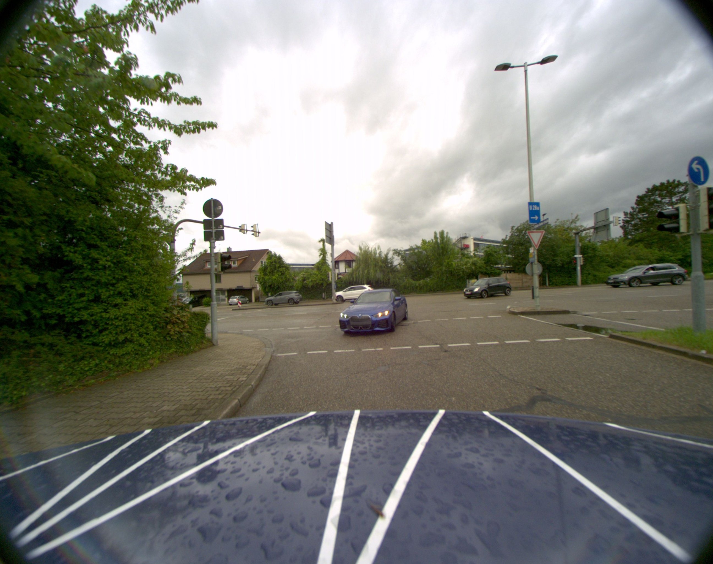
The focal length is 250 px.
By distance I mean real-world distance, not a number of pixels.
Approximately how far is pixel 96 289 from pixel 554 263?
122 feet

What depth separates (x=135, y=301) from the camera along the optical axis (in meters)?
4.75

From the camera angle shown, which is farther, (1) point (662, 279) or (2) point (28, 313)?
(1) point (662, 279)

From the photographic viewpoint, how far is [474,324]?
9778 millimetres

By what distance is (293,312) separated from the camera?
1937cm

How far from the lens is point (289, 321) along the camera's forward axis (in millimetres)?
14069

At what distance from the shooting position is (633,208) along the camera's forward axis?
3952cm

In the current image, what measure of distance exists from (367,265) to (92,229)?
3056 cm

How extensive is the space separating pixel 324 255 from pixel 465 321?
93.8ft

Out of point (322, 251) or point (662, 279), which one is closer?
point (662, 279)

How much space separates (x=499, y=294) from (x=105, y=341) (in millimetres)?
21065

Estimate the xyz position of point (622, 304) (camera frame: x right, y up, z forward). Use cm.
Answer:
(1348, -101, 1274)

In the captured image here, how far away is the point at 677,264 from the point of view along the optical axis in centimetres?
3463

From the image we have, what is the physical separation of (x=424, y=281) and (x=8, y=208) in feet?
107

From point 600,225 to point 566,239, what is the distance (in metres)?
7.93

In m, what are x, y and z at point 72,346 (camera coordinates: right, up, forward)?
(-4.81, -1.03, 4.21)

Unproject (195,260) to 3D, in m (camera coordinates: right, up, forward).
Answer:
(-5.18, 0.77, 7.97)

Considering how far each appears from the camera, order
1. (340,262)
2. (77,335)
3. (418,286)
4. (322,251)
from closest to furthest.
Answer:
(77,335) → (418,286) → (322,251) → (340,262)

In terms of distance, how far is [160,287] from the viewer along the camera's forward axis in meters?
5.32

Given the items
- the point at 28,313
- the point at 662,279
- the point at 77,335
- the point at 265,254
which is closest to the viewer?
the point at 28,313

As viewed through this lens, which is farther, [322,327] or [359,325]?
[322,327]

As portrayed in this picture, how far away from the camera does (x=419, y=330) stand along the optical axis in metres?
9.30

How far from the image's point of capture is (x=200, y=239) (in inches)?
290
